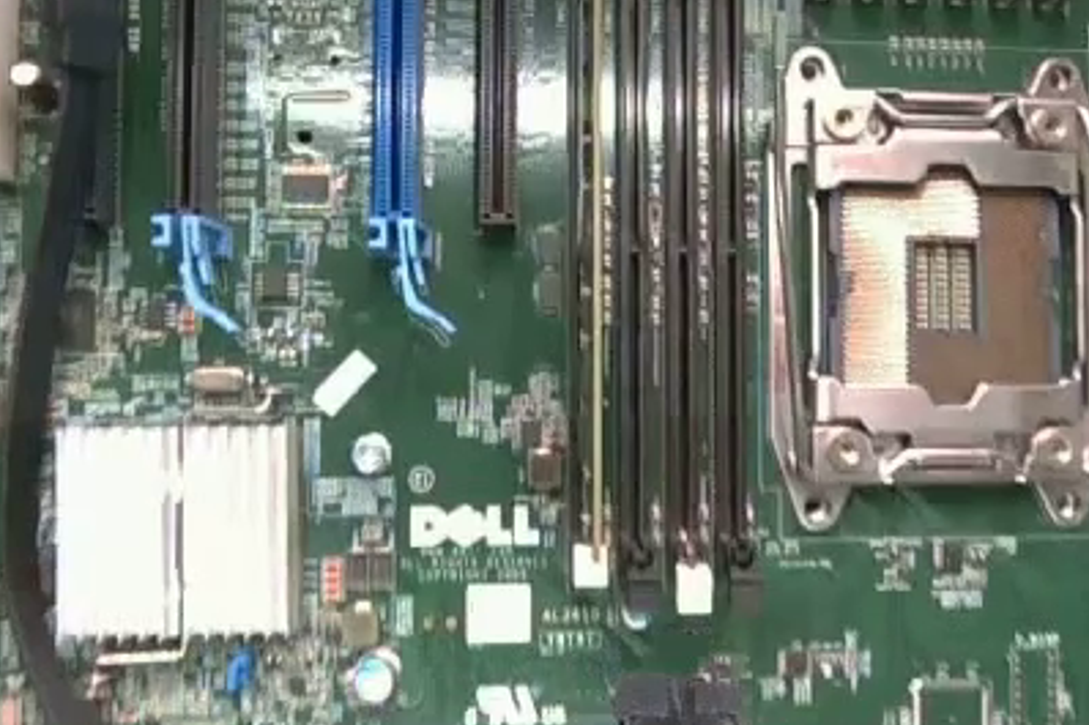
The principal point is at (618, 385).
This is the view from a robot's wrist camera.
Using a camera-centered coordinate system with x forward, y left, z up, where is the CPU socket, in mm?
(232, -69, 22)
Report x, y, z in mm for the heatsink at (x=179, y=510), relative to the camera, with axes x forward, y left, z up.
(209, 86, -24)
